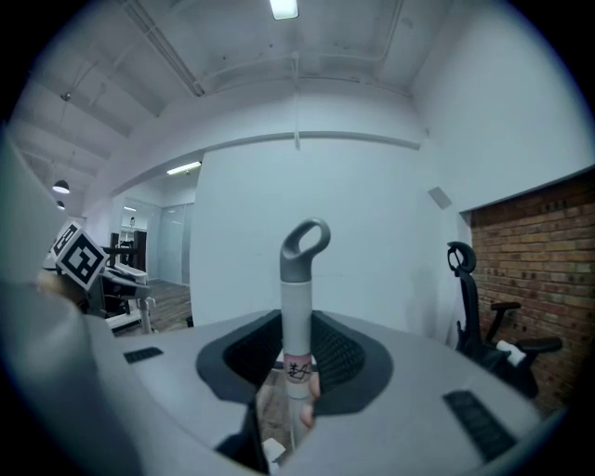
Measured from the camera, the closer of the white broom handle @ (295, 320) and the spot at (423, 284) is the white broom handle @ (295, 320).
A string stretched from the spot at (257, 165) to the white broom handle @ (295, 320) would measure 52.5 inches.
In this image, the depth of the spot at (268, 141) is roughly 45.7 inches.
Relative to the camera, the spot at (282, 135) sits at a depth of 44.0 inches.
